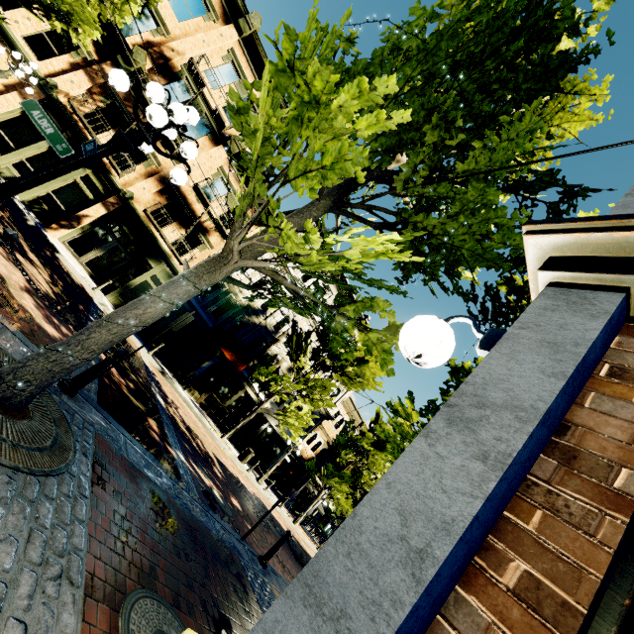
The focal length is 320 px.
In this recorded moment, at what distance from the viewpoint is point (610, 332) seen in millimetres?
1322

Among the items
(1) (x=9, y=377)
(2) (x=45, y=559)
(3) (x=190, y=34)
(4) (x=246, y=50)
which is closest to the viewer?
(2) (x=45, y=559)

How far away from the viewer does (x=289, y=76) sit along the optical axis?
2113 millimetres

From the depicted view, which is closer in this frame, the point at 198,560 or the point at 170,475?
the point at 198,560

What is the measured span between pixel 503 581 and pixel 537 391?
23.9 inches

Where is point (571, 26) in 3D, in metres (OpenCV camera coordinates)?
(3.05, -3.49, 3.80)

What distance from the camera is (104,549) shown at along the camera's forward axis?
2.88 metres

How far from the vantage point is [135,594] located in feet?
8.90

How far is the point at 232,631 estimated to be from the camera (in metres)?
3.88

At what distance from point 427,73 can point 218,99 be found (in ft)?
61.3

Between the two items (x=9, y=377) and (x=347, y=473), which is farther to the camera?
(x=347, y=473)

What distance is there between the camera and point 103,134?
51.3 ft

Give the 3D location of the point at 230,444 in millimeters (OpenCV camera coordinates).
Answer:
(-5913, 8684, 21625)

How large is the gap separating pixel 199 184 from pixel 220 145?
8.84ft

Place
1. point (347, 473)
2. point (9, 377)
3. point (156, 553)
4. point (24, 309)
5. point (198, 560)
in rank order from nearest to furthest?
1. point (9, 377)
2. point (156, 553)
3. point (198, 560)
4. point (24, 309)
5. point (347, 473)

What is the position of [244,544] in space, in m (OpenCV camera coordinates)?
(-1.59, 4.98, 6.94)

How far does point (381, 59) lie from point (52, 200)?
1750 centimetres

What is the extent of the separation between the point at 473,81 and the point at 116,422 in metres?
7.11

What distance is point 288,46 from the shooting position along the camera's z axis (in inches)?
76.7

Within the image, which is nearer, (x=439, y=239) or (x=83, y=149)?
(x=83, y=149)

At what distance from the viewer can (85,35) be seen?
1284cm

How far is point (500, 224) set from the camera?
13.6ft

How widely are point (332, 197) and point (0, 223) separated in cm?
993
